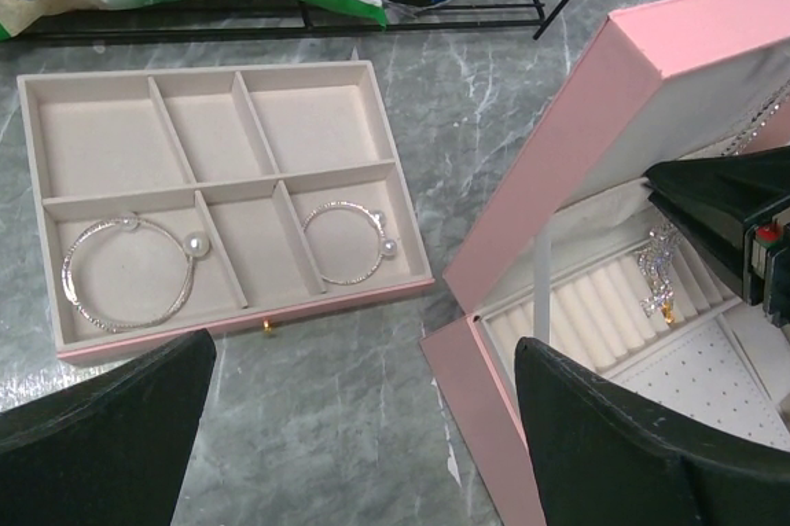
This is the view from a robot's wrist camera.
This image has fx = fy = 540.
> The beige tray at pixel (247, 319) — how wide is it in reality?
~21.9 cm
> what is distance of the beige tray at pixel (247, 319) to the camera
~31.5 cm
